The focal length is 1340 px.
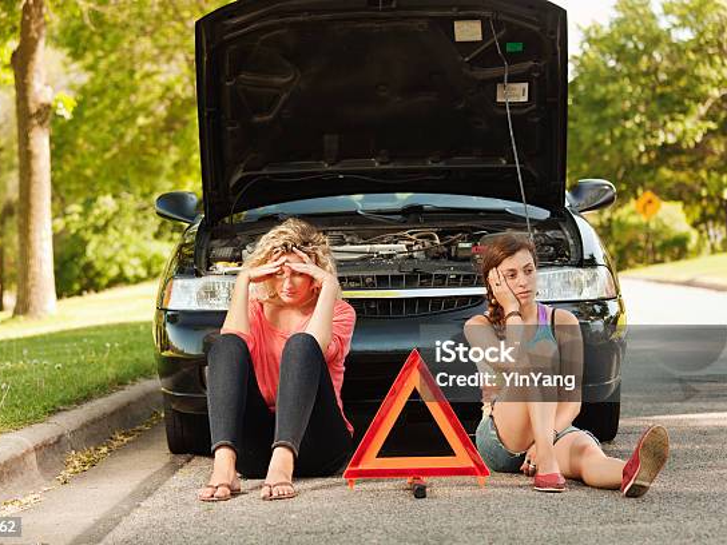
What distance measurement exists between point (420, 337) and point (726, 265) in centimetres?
2874

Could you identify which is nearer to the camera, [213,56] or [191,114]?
[213,56]

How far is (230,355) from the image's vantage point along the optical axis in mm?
5384

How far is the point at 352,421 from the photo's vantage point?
669 cm

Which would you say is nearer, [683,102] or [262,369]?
[262,369]

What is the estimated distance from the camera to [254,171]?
7.47m

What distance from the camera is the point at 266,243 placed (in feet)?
18.6

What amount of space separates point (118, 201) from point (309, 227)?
141 feet

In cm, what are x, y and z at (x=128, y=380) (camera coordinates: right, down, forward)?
(-157, 72, 894)

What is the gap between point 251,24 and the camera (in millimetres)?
6872

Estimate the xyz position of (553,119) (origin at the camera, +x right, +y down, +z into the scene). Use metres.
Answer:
(1.02, -0.82, 7.17)

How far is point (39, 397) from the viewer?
7.53m

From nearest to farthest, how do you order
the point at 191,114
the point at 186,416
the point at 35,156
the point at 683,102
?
the point at 186,416 → the point at 35,156 → the point at 191,114 → the point at 683,102

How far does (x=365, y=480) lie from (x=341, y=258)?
3.56 ft

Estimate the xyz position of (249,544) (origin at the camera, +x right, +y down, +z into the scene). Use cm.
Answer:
(-39, 92, 452)

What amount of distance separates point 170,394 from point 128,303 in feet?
59.9

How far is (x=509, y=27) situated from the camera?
275 inches

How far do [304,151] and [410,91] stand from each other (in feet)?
2.28

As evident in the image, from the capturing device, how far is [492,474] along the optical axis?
19.1 feet

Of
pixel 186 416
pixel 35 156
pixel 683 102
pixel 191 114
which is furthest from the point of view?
pixel 683 102

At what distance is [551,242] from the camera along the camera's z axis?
20.8 feet

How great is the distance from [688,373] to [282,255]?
5.39 m

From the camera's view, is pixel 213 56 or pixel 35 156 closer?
pixel 213 56
